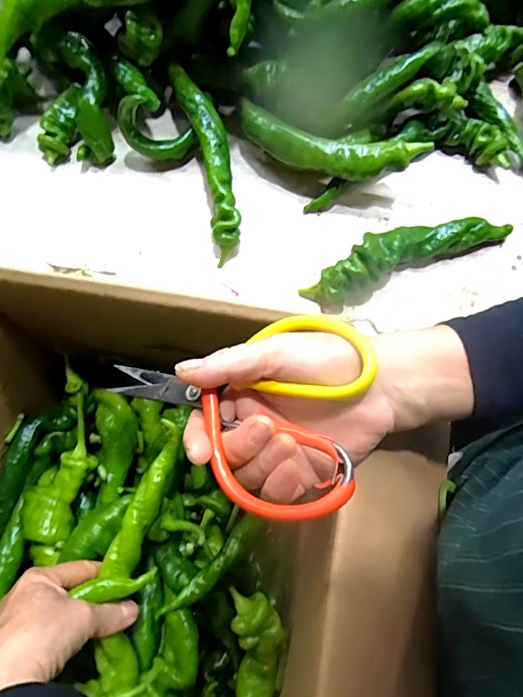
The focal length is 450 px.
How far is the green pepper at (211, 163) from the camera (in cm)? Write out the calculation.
Edges: (174, 64), (227, 261)
True size ≈ 21.6 cm
Size in pixels = sqrt((227 - 174)^2 + (261 - 64)^2) = 204 px
Distance from the camera = focal length * true size / size in pixels = 450 * 21.6 / 204 = 47.6 cm
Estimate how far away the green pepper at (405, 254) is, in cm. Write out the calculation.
Edges: (298, 293), (486, 219)
True size ≈ 20.3 cm
Size in pixels = sqrt((486 - 298)^2 + (293 - 219)^2) = 202 px
Distance from the camera = focal length * true size / size in pixels = 450 * 20.3 / 202 = 45.2 cm
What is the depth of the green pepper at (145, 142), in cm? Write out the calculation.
Edges: (118, 107), (189, 153)
True size ≈ 8.9 cm
Size in pixels = sqrt((189 - 118)^2 + (153 - 107)^2) = 85 px
Distance from the camera = focal length * true size / size in pixels = 450 * 8.9 / 85 = 47.1 cm
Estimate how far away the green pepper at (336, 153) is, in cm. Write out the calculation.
Edges: (240, 106), (433, 149)
True size ≈ 20.2 cm
Size in pixels = sqrt((433 - 240)^2 + (149 - 106)^2) = 198 px
Distance from the camera = focal length * true size / size in pixels = 450 * 20.2 / 198 = 45.9 cm
